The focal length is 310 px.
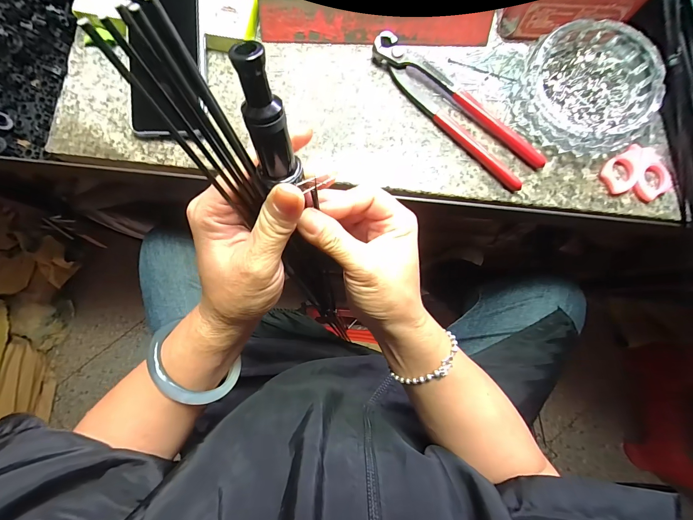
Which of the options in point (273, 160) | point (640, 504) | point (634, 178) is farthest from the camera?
point (634, 178)

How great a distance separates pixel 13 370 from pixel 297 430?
125.4 centimetres

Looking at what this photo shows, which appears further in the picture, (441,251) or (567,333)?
(441,251)

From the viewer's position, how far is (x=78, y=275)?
106.0 centimetres

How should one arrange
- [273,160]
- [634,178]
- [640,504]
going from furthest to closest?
1. [634,178]
2. [640,504]
3. [273,160]

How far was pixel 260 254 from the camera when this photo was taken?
0.541 ft

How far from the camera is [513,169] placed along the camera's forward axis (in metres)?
0.305

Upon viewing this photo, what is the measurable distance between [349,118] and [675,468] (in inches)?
49.27

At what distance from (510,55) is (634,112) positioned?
0.126 metres

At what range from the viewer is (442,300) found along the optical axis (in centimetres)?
90.6

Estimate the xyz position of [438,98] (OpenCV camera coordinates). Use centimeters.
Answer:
(9.3, -16.2, 31.4)

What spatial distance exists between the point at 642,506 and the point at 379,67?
1.339 feet

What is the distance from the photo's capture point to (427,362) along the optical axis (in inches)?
9.26

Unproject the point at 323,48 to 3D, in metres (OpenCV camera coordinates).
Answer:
(-0.024, -0.220, 0.324)

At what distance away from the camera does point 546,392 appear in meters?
0.418

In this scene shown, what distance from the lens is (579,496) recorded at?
0.212 m

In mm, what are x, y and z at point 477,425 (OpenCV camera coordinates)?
(104, 131, 244)

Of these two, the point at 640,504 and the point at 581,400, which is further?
the point at 581,400

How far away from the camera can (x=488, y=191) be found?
0.984 feet

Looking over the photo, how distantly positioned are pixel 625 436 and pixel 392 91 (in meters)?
1.275

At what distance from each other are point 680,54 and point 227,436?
487 mm

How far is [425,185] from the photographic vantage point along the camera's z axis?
302mm

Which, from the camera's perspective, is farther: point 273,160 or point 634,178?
point 634,178
